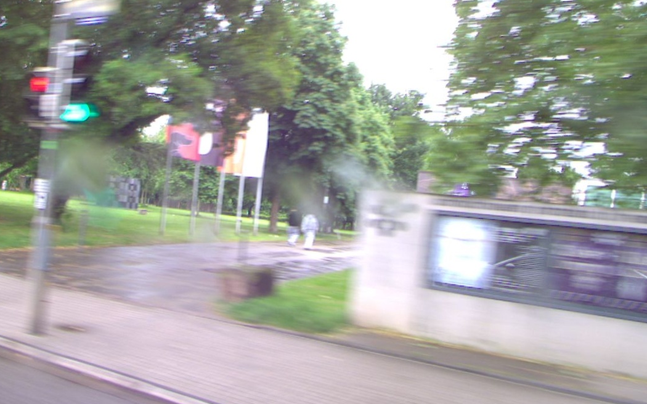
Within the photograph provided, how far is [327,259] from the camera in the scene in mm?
22990

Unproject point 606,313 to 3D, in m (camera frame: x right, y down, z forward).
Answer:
(3.17, 1.24, 7.44)

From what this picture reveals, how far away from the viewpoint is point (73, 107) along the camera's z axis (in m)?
5.96

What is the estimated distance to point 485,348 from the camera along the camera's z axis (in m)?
7.85

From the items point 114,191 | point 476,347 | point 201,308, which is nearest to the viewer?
point 476,347

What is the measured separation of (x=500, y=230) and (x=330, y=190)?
37.0 meters

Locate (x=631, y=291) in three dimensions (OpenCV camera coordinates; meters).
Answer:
(3.42, 0.99, 7.43)

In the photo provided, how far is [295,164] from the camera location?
121 ft

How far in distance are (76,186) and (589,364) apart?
15.4 metres

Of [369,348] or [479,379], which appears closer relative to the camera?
[479,379]

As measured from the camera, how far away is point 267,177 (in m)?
37.1

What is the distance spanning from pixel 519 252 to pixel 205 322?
408 centimetres

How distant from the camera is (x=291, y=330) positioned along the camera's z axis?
25.7 feet

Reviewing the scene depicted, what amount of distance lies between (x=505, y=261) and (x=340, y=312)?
2315 mm

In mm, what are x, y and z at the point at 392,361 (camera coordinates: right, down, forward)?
(757, 1748, 7010)

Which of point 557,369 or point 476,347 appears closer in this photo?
point 557,369

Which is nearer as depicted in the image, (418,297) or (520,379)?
(520,379)

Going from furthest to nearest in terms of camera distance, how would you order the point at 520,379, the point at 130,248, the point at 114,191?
the point at 114,191 > the point at 130,248 > the point at 520,379

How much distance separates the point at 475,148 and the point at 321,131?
23179 mm

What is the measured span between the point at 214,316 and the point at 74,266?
16.3 ft

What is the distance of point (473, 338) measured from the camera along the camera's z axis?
26.0ft

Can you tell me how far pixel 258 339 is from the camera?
732 centimetres

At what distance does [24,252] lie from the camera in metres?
13.0
